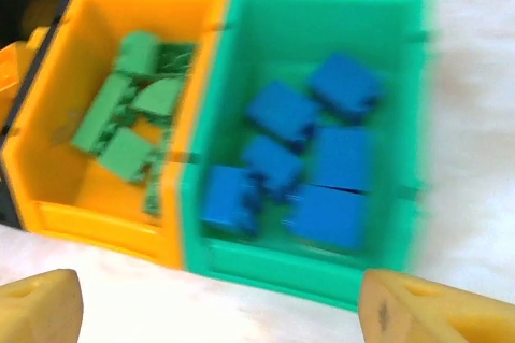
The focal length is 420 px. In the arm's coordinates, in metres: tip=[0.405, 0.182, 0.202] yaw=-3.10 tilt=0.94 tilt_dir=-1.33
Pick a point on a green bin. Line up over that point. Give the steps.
Green bin: at (304, 269)
Going straight down, the gripper lands at: (301, 324)
Gap right in the picture ≈ 0.009 m
Gap up in the picture ≈ 0.026 m
Picture right, in the arm's axes = (cos(yaw), sin(yaw)) = (cos(-3.10), sin(-3.10)) = (-0.999, -0.042)
Picture up, in the arm's axes = (-sin(yaw), cos(yaw)) = (0.042, -0.999)
Move = gap right * picture right + gap up * picture up = 0.009 * (-0.999, -0.042) + 0.026 * (0.042, -0.999) = (-0.008, -0.026) m
New position = tip + move = (0.405, 0.182) + (-0.008, -0.026) = (0.397, 0.156) m
Distance to move = sqrt((-0.008)^2 + (-0.026)^2) = 0.027 m
Lined up before moving (within 0.02 m)? 0.027 >= 0.02, so no
